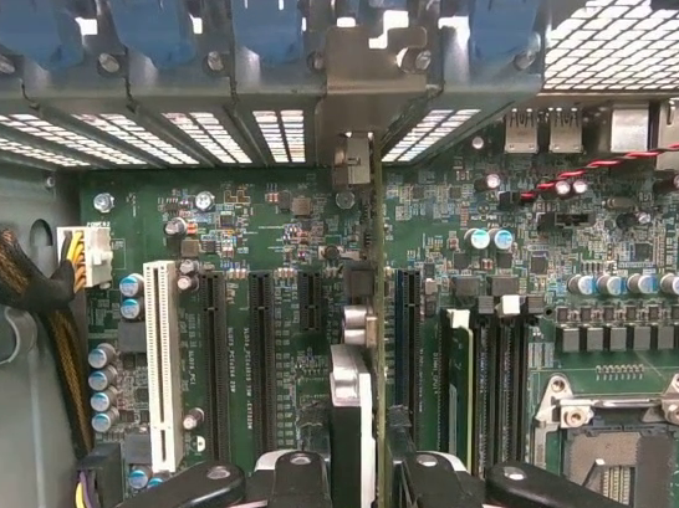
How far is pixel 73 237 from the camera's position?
17.6 cm

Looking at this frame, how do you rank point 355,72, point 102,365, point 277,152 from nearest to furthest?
point 355,72, point 277,152, point 102,365

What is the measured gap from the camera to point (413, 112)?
0.114m

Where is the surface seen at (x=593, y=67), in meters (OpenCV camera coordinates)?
(0.077, -0.056, 0.150)

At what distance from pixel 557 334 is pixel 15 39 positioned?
8.33 inches

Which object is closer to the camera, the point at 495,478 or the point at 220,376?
the point at 495,478

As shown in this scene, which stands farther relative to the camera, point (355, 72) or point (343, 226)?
point (343, 226)

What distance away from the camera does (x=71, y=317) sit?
18.6 centimetres

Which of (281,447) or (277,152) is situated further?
(281,447)

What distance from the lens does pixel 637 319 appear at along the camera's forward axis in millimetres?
215

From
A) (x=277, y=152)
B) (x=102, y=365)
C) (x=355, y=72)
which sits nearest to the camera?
(x=355, y=72)

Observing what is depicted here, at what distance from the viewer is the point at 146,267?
19.0cm

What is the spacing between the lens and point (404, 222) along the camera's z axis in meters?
0.209

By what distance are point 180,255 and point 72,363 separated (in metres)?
0.061

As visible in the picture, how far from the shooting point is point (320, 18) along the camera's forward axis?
9.3 cm

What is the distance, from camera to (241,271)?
0.673 feet

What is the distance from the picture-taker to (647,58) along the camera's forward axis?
0.143 m

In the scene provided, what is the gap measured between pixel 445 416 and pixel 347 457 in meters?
0.091

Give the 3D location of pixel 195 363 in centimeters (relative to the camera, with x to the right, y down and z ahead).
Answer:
(-6.1, 4.7, 20.5)

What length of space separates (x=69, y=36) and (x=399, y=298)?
0.151 m

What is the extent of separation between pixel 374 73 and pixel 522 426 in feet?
0.575

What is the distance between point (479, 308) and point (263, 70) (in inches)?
5.26

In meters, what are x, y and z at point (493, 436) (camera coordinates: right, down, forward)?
(0.067, 0.080, 0.212)
